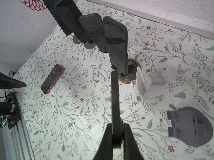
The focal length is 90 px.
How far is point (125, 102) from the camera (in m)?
0.306
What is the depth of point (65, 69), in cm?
45.9
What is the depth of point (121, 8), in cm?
49.2
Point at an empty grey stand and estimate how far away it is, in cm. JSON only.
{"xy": [191, 127], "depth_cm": 16.4}
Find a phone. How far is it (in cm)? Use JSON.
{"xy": [115, 97], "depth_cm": 9.2}
